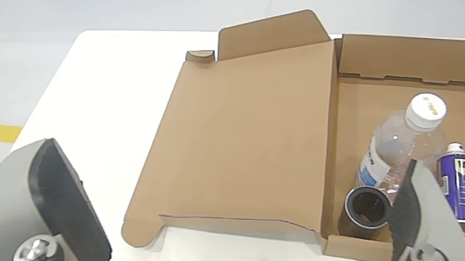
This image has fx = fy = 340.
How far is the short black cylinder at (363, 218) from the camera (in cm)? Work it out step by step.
Actual size ≈ 5.6 cm
Endpoints: (359, 237), (371, 187)
Apparent size = √((371 − 359)² + (237 − 187)²) = 51 px
Distance from the camera = focal length × actual size ÷ apparent size = 340 × 5.6 ÷ 51 = 37.3 cm
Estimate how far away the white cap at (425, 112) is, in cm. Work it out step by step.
Actual size ≈ 3.5 cm
Endpoints: (416, 129), (435, 95)
Apparent size = √((435 − 416)² + (129 − 95)²) = 39 px
Distance from the camera = focal length × actual size ÷ apparent size = 340 × 3.5 ÷ 39 = 30.5 cm
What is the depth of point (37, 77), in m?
1.87
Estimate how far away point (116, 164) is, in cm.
52.8
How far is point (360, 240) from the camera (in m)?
0.36
